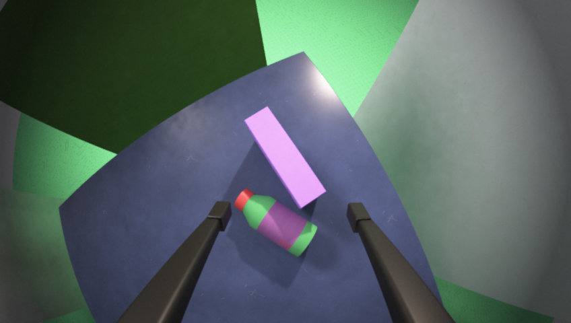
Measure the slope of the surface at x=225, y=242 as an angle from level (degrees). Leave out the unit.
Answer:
0
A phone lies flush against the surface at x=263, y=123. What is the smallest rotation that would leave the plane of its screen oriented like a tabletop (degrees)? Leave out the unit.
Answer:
0
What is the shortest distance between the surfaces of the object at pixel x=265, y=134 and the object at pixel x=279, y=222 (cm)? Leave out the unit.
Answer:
0.8
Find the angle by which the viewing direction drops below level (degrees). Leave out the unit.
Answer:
77
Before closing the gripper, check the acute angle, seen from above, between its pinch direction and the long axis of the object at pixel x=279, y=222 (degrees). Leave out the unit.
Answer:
33
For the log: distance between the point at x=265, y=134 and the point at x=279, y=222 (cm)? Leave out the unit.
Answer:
10.5
